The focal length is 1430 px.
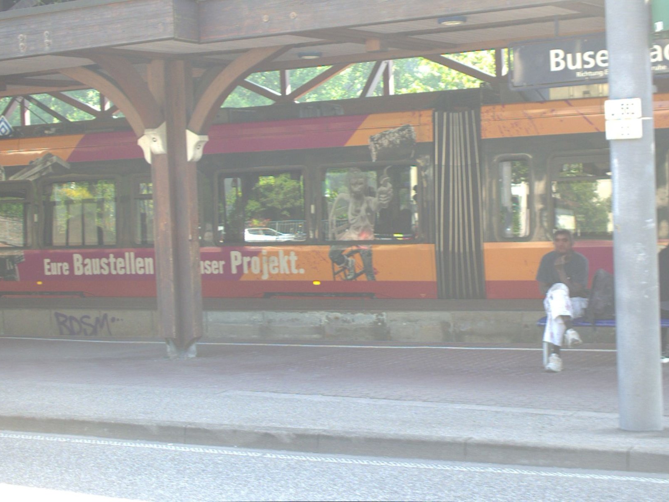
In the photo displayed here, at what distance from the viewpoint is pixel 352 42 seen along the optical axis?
12970 millimetres

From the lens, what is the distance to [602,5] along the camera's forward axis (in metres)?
10.7

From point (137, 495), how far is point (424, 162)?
47.4ft

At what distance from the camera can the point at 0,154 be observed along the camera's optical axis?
88.1ft

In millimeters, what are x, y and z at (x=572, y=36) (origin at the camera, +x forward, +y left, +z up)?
(13691, -2273, 2033)

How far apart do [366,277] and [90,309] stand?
4488 mm

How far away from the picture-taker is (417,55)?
14.4 m

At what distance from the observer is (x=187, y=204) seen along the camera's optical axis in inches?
585

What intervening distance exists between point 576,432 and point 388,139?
43.3ft

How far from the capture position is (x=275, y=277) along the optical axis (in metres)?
23.7

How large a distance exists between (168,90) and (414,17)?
3.96m

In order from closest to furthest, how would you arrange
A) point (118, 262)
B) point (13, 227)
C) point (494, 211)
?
point (494, 211) < point (118, 262) < point (13, 227)

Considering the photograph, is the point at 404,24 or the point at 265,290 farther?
the point at 265,290

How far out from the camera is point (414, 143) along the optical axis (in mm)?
22212

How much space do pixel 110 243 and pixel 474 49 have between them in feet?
42.5

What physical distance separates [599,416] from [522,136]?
450 inches

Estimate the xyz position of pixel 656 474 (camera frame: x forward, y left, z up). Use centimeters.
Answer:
(825, -185, -128)

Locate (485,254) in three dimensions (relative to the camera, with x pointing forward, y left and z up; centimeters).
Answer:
(2179, -230, -5)

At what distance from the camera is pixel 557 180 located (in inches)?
830

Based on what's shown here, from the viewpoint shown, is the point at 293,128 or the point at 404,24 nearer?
the point at 404,24

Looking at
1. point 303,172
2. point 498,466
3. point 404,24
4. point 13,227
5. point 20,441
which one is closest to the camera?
point 498,466

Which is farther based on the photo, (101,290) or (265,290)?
(101,290)

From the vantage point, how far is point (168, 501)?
8022 mm
